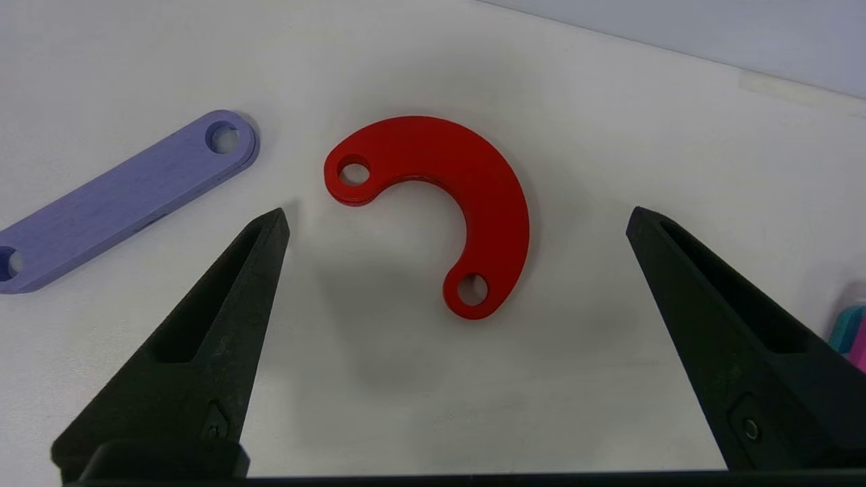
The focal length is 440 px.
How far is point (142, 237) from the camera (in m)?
0.137
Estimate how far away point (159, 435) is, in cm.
6.3
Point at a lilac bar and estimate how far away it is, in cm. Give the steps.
Pixel: (128, 199)
Edges: (105, 172), (139, 231)
Apparent span = √((139 - 105)² + (231 - 172)²) = 68 px
Physical span ≈ 2.0 cm
Depth = focal length × physical span / apparent span = 440 × 2.0 / 68 = 12.9 cm
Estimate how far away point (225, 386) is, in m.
0.080
